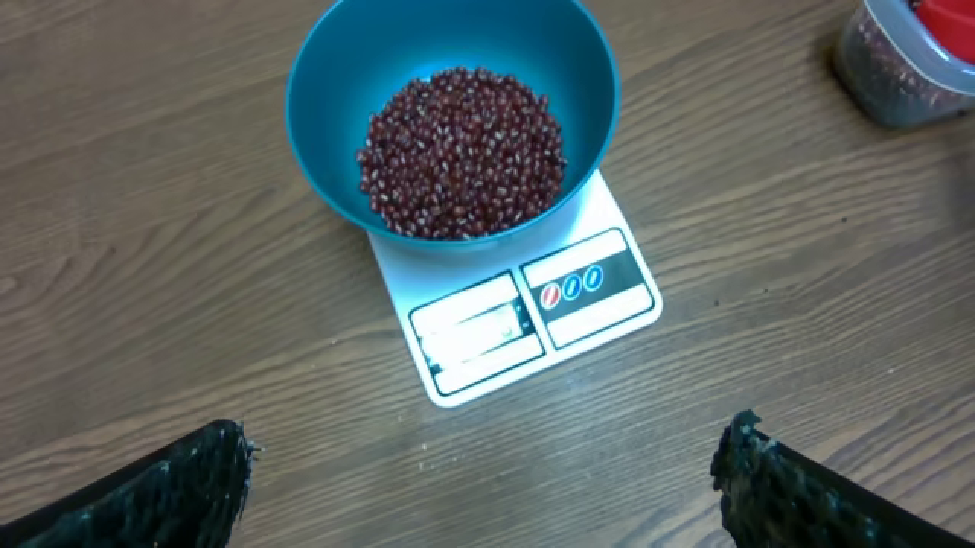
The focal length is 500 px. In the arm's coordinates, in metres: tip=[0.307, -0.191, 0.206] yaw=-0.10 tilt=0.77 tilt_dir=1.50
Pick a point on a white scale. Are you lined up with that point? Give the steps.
White scale: at (506, 306)
Spot straight below the gripper: (496, 440)
Error right in the picture ~ 0.006 m
Error up in the picture ~ 0.077 m
Picture right, in the arm's axes = (cos(yaw), sin(yaw)) = (cos(-0.10), sin(-0.10)) = (0.995, -0.100)
Picture up, in the arm's axes = (-sin(yaw), cos(yaw)) = (0.100, 0.995)
Move = error right * picture right + error up * picture up = 0.006 * (0.995, -0.100) + 0.077 * (0.100, 0.995) = (0.014, 0.076) m
Goal = tip + move = (0.307, -0.191) + (0.014, 0.076) = (0.321, -0.115) m
Length of the move = sqrt(0.014**2 + 0.076**2) = 0.077 m
Lined up (within 0.02 m)? 0.077 >= 0.02, so no
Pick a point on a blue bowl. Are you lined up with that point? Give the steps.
Blue bowl: at (381, 43)
Spot straight below the gripper: (496, 440)
Error right in the picture ~ -0.069 m
Error up in the picture ~ 0.223 m
Picture right, in the arm's axes = (cos(yaw), sin(yaw)) = (cos(-0.10), sin(-0.10)) = (0.995, -0.100)
Picture up, in the arm's axes = (-sin(yaw), cos(yaw)) = (0.100, 0.995)
Move = error right * picture right + error up * picture up = -0.069 * (0.995, -0.100) + 0.223 * (0.100, 0.995) = (-0.046, 0.229) m
Goal = tip + move = (0.307, -0.191) + (-0.046, 0.229) = (0.261, 0.038) m
Length of the move = sqrt((-0.046)**2 + 0.229**2) = 0.234 m
Lined up (within 0.02 m)? 0.234 >= 0.02, so no
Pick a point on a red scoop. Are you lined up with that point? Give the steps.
Red scoop: at (946, 29)
Spot straight below the gripper: (496, 440)
Error right in the picture ~ 0.276 m
Error up in the picture ~ 0.242 m
Picture right, in the arm's axes = (cos(yaw), sin(yaw)) = (cos(-0.10), sin(-0.10)) = (0.995, -0.100)
Picture up, in the arm's axes = (-sin(yaw), cos(yaw)) = (0.100, 0.995)
Move = error right * picture right + error up * picture up = 0.276 * (0.995, -0.100) + 0.242 * (0.100, 0.995) = (0.299, 0.213) m
Goal = tip + move = (0.307, -0.191) + (0.299, 0.213) = (0.606, 0.022) m
Length of the move = sqrt(0.299**2 + 0.213**2) = 0.367 m
Lined up (within 0.02 m)? 0.367 >= 0.02, so no
